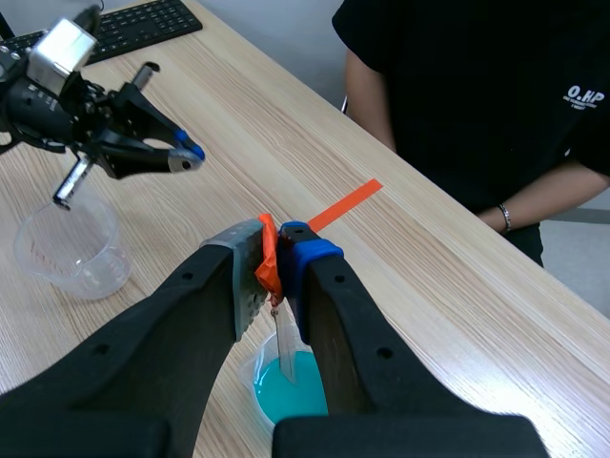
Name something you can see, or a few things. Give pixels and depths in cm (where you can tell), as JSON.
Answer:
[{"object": "strip", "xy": [284, 351]}, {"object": "blue liquid", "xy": [291, 394], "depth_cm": 35.7}]

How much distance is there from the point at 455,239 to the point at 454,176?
207mm

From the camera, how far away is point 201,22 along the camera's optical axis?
2.381ft

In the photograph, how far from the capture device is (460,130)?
60.4 centimetres

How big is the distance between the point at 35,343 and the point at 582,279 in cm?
155.8

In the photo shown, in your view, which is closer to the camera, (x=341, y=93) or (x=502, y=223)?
(x=502, y=223)

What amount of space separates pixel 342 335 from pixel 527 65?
57.0 centimetres

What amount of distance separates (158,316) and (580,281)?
1582mm

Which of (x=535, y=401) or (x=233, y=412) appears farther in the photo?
(x=535, y=401)

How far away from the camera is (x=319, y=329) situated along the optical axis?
9.4 centimetres

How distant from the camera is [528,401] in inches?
15.31

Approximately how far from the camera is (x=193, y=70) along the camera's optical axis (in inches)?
25.96

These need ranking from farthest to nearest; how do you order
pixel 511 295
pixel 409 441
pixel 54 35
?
pixel 511 295
pixel 54 35
pixel 409 441

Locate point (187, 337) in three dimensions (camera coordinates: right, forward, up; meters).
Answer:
(-0.027, 0.081, -0.024)

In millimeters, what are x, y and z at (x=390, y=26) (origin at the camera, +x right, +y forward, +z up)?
(129, 602, 327)

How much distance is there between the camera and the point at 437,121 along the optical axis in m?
0.619

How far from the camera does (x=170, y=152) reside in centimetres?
32.3

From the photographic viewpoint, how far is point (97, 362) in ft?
0.198
